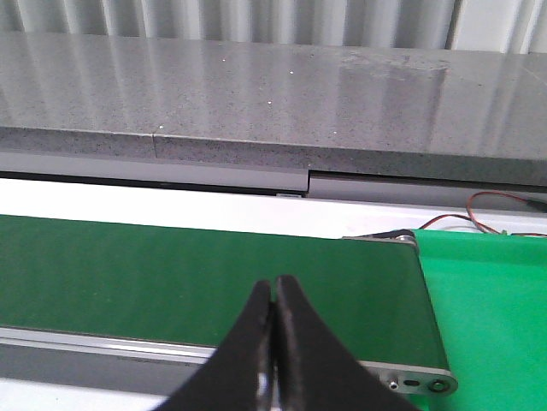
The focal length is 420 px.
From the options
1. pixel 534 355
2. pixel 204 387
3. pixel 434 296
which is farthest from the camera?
pixel 434 296

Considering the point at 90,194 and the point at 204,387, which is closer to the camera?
the point at 204,387

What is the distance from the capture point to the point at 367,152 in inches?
22.98

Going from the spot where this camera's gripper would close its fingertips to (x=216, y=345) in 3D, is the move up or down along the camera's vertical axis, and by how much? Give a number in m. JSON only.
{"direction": "down", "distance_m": 0.087}

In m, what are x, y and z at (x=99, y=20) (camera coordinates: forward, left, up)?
(1.093, 0.441, 0.449)

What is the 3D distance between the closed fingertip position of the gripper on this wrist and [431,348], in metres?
0.264

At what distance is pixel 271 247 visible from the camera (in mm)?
433

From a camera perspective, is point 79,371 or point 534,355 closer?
point 79,371

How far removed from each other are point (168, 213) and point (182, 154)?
3.46 inches

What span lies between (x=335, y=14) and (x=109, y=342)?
947 millimetres

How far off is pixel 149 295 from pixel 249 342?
320 millimetres

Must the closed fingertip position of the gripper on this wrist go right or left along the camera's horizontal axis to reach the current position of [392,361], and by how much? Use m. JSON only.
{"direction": "right", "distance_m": 0.090}

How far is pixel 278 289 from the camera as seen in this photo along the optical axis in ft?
0.339

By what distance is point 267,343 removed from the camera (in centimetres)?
8.1

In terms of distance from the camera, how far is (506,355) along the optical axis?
0.404 m

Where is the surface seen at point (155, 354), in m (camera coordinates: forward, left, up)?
(0.339, 0.093, -0.127)

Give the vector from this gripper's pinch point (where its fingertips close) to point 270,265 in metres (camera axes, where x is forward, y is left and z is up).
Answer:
(0.295, 0.003, -0.037)

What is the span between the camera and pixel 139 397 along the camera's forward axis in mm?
373

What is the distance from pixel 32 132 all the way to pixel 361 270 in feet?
1.656

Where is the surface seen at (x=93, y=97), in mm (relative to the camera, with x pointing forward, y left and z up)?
(723, 302, 168)

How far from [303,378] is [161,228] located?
40.8cm

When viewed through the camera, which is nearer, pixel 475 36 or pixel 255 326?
pixel 255 326

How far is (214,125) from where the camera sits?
638 mm

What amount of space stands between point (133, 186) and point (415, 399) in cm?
49.4

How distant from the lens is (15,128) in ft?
2.011

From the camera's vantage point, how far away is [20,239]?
0.439 metres

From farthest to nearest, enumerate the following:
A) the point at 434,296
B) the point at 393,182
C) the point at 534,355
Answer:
1. the point at 393,182
2. the point at 434,296
3. the point at 534,355
